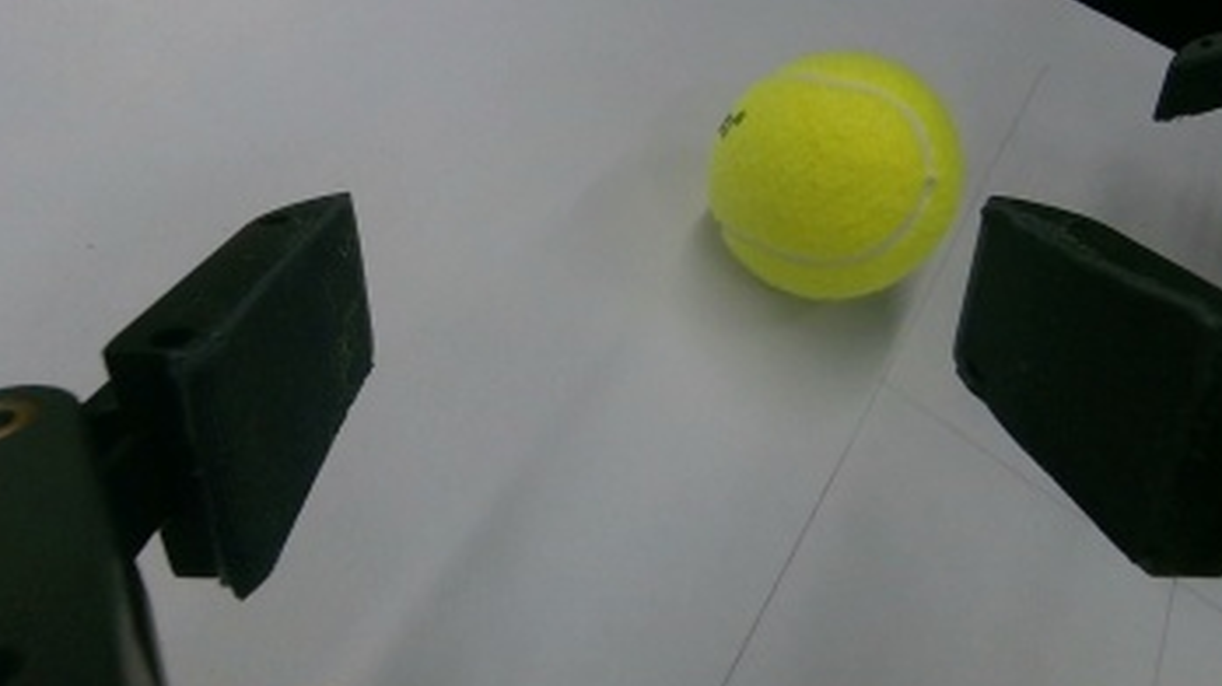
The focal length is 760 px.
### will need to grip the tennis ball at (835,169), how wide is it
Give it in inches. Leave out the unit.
2.5

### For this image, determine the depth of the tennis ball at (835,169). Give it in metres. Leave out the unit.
0.180

